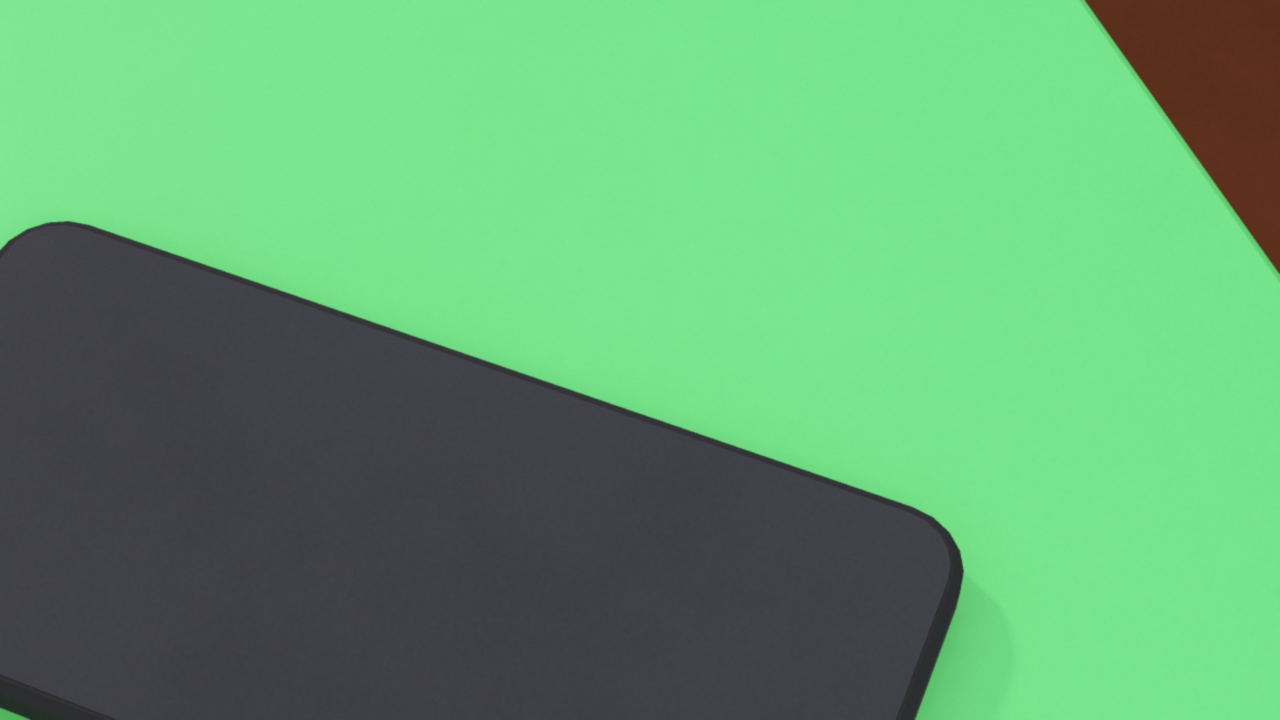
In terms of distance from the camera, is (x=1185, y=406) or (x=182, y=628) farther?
(x=1185, y=406)

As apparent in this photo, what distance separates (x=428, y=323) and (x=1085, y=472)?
9.9cm

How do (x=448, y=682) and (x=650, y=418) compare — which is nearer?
(x=448, y=682)

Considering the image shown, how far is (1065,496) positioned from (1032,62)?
3.17 inches

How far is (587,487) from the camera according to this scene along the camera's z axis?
0.338 metres

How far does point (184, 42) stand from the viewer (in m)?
0.393

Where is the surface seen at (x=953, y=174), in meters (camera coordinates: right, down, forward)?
(0.049, -0.029, 0.379)

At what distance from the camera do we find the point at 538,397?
34.6 cm

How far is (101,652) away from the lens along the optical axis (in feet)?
1.062

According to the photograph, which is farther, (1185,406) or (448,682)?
(1185,406)

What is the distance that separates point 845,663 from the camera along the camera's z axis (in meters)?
0.323

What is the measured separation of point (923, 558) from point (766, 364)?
43 mm

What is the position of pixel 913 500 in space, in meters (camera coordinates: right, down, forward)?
(0.039, 0.020, 0.347)

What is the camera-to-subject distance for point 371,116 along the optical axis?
0.385 m

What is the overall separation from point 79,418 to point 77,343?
0.042ft

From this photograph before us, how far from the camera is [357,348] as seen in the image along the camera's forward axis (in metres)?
0.351

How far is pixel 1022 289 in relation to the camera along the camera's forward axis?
367 mm

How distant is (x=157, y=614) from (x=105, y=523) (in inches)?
0.65

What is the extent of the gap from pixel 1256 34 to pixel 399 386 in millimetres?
1232

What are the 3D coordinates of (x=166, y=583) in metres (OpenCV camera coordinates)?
(-0.064, 0.030, 0.329)

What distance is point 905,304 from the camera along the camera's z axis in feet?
1.198
